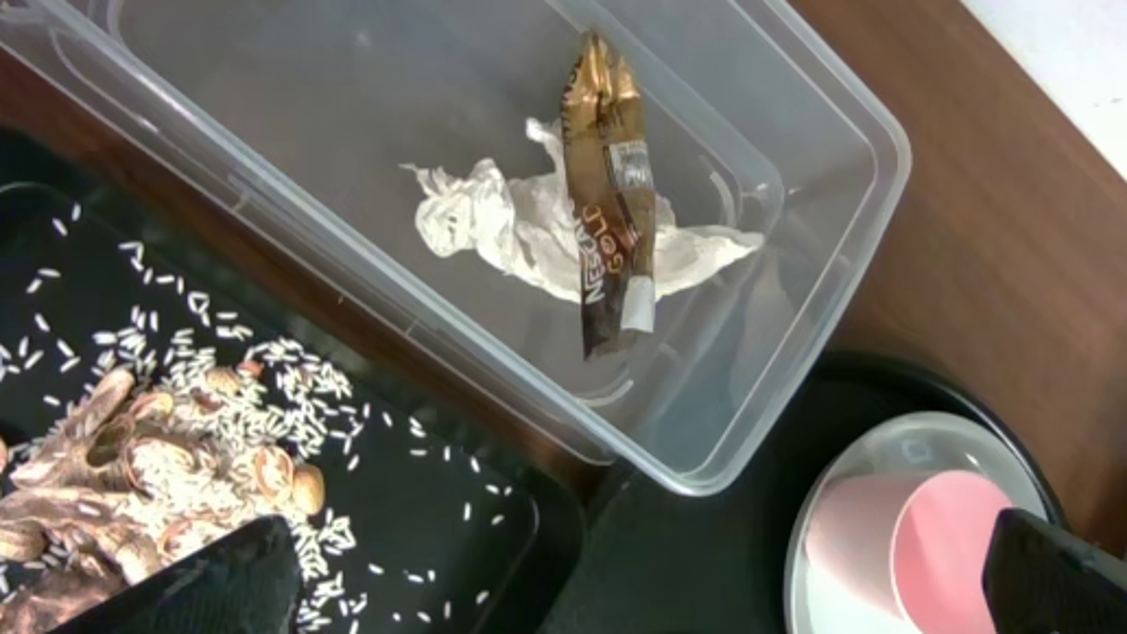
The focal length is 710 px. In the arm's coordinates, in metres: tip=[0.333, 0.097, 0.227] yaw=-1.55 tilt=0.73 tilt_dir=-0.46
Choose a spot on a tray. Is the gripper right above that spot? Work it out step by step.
Tray: at (464, 521)
Going straight down, the gripper lands at: (436, 462)
Offset right in the image ≈ 0.013 m
Offset up in the image ≈ -0.025 m
Image right, in the arm's axes = (cos(yaw), sin(yaw)) = (cos(-1.55), sin(-1.55)) = (0.021, -1.000)
Image up, in the arm's axes = (-sin(yaw), cos(yaw)) = (1.000, 0.021)
Move = offset right · image right + offset up · image up = 0.013 · (0.021, -1.000) + (-0.025) · (1.000, 0.021) = (-0.025, -0.014) m
Target = tip + move = (0.333, 0.097) + (-0.025, -0.014) = (0.308, 0.083) m
Length of the move = √((-0.025)² + (-0.014)²) = 0.029 m
Lined up (within 0.02 m)? 0.029 ≥ 0.02, so no
